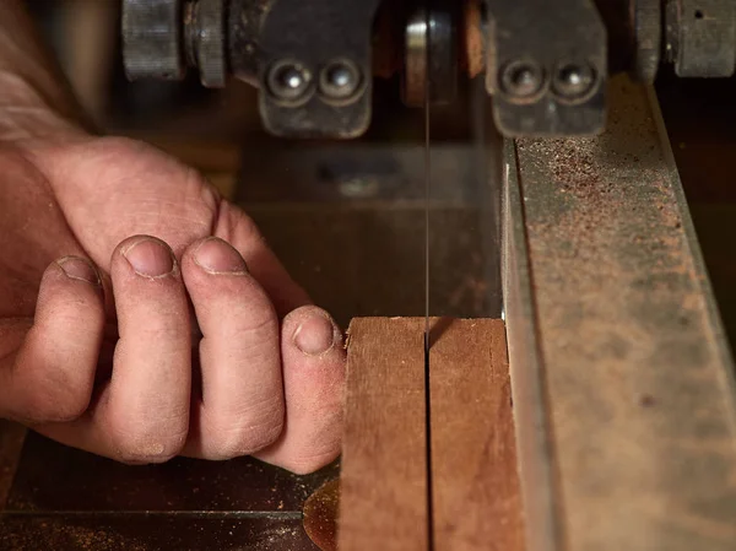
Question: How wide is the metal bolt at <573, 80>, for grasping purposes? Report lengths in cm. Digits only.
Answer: 1.1

